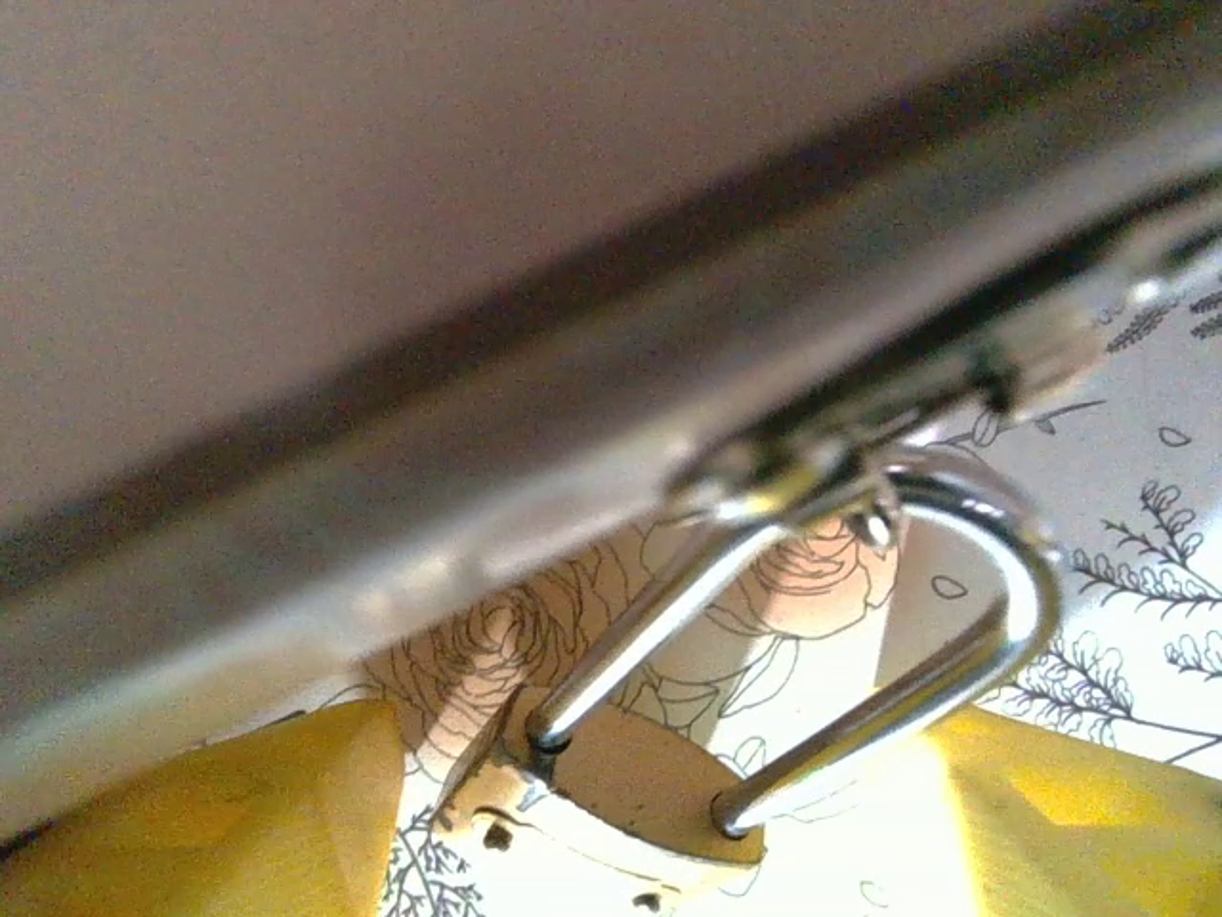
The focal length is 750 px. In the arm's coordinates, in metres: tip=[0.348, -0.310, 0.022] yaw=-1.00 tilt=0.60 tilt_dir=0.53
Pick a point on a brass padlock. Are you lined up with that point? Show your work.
Brass padlock: at (611, 801)
Spot straight below the gripper: (631, 732)
Error right in the image ≈ -0.002 m
Error up in the image ≈ -0.007 m
Image right, in the arm's axes = (cos(yaw), sin(yaw)) = (cos(-1.00), sin(-1.00)) = (0.540, -0.841)
Image up, in the arm's axes = (-sin(yaw), cos(yaw)) = (0.841, 0.540)
Move = error right × image right + error up × image up = -0.002 × (0.540, -0.841) + (-0.007) × (0.841, 0.540) = (-0.007, -0.002) m
Goal = tip + move = (0.348, -0.310) + (-0.007, -0.002) = (0.341, -0.312) m
Distance to move = √((-0.007)² + (-0.002)²) = 0.007 m
Lined up (within 0.02 m)? 0.007 < 0.02, so yes
